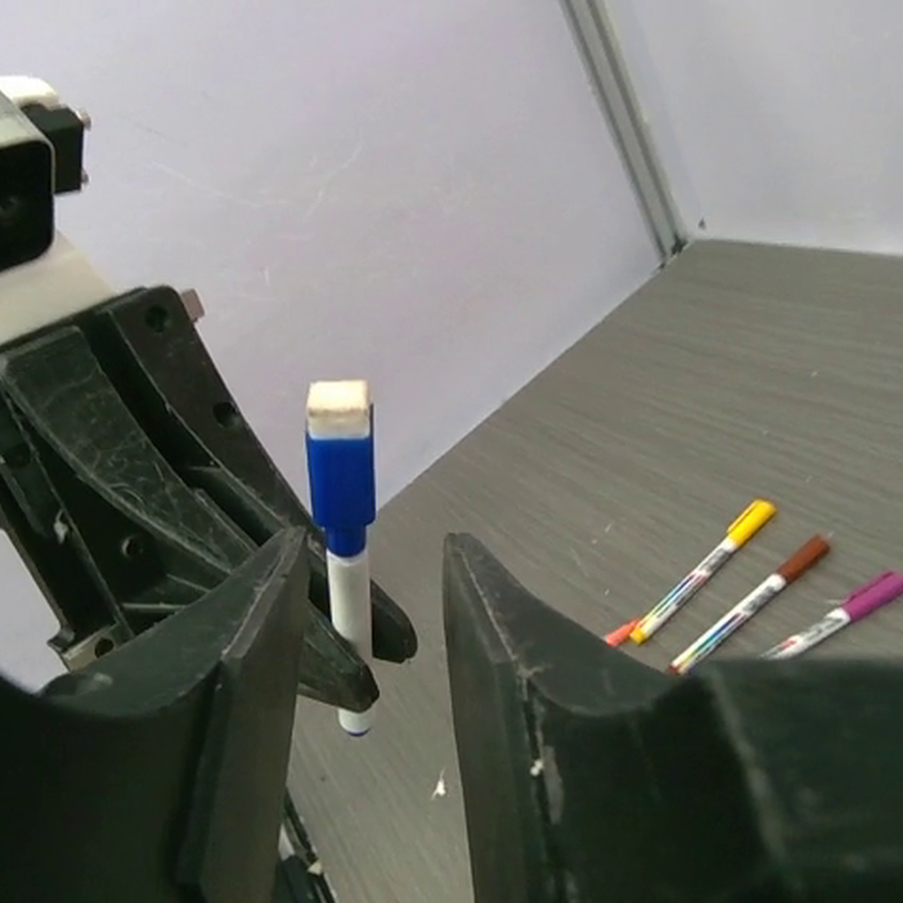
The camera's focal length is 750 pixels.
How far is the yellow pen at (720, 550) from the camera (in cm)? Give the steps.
Actual size ≈ 14.1 cm
Edge pixels: (633, 638), (769, 502)
Apparent size = √((769 - 633)² + (638 - 502)²) = 192 px
Depth = focal length × actual size / apparent size = 750 × 14.1 / 192 = 55.1 cm
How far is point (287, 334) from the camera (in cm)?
76.8
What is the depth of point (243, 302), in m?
0.74
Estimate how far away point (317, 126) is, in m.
0.71
